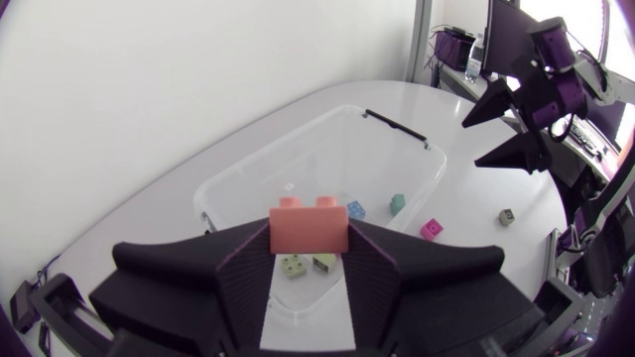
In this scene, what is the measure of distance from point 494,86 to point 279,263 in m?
0.432

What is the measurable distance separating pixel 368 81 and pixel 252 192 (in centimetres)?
74.9

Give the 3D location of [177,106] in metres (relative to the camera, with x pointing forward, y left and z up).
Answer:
(0.468, 0.318, 0.134)

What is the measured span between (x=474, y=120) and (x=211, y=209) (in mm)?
369

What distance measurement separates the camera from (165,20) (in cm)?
33.8

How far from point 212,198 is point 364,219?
27.3 centimetres

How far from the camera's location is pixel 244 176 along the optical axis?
0.271m

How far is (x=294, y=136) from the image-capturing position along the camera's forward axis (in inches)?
12.12

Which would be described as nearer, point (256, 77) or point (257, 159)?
point (257, 159)

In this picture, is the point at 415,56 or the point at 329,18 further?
the point at 415,56

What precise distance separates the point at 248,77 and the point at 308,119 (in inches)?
8.33

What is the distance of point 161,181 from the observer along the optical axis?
0.488m

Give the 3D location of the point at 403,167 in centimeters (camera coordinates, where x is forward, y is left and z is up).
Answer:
(32.9, -14.8, -0.8)

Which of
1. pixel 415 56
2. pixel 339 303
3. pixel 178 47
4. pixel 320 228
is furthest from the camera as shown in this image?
pixel 415 56

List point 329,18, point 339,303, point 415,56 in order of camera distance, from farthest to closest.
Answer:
point 415,56, point 329,18, point 339,303

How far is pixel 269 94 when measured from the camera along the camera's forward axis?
0.665 meters

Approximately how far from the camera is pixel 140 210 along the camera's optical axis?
419 millimetres

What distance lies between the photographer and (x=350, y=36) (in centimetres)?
79.6

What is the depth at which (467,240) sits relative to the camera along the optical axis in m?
0.340

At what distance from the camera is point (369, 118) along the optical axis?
0.337m

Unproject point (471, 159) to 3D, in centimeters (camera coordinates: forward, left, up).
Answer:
(50.6, -45.4, 0.7)

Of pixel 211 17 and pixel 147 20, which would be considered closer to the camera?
pixel 147 20

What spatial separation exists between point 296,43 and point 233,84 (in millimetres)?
244
